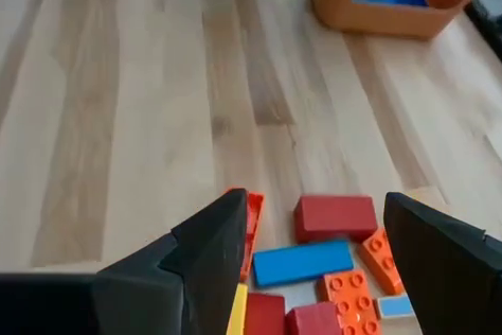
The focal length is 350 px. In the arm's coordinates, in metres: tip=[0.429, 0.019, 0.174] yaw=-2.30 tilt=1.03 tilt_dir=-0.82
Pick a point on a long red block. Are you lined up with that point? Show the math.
Long red block: pixel (311, 317)
Going straight down, the gripper lands at: (267, 317)
Error right in the picture ≈ 0.028 m
Error up in the picture ≈ -0.003 m
Picture right, in the arm's axes = (cos(yaw), sin(yaw)) = (cos(-2.30), sin(-2.30)) = (-0.666, -0.746)
Picture up, in the arm's axes = (-sin(yaw), cos(yaw)) = (0.746, -0.666)
Move = error right · picture right + error up · picture up = 0.028 · (-0.666, -0.746) + (-0.003) · (0.746, -0.666) = (-0.021, -0.019) m
Goal = tip + move = (0.429, 0.019) + (-0.021, -0.019) = (0.408, 0.000) m
Distance to move = √((-0.021)² + (-0.019)²) = 0.028 m
Lined up (within 0.02 m)? 0.028 ≥ 0.02, so no
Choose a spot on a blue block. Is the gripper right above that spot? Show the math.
Blue block: pixel (293, 264)
Going straight down, the gripper lands at: (267, 317)
Error right in the picture ≈ 0.018 m
Error up in the picture ≈ 0.037 m
Picture right, in the arm's axes = (cos(yaw), sin(yaw)) = (cos(-2.30), sin(-2.30)) = (-0.666, -0.746)
Picture up, in the arm's axes = (-sin(yaw), cos(yaw)) = (0.746, -0.666)
Move = error right · picture right + error up · picture up = 0.018 · (-0.666, -0.746) + 0.037 · (0.746, -0.666) = (0.016, -0.038) m
Goal = tip + move = (0.429, 0.019) + (0.016, -0.038) = (0.445, -0.019) m
Distance to move = √(0.016² + (-0.038)²) = 0.041 m
Lined up (within 0.02 m)? 0.041 ≥ 0.02, so no
